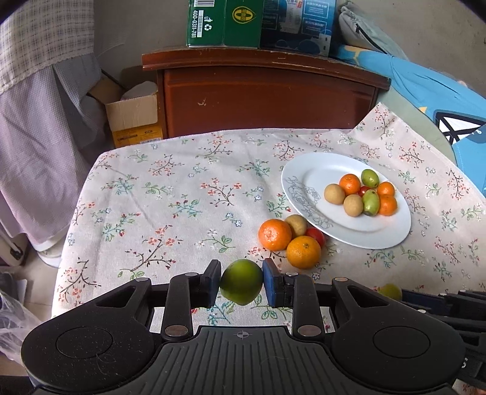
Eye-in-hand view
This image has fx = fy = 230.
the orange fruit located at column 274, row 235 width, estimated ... 3.4 cm
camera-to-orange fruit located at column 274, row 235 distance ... 22.1 cm
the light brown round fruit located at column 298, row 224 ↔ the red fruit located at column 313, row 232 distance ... 2.1 cm
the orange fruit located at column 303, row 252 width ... 3.4 cm
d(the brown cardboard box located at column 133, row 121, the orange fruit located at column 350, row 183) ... 46.6 cm
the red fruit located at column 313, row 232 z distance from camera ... 23.8 cm
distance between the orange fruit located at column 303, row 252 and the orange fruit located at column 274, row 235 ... 3.3 cm
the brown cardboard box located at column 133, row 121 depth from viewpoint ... 45.2 cm
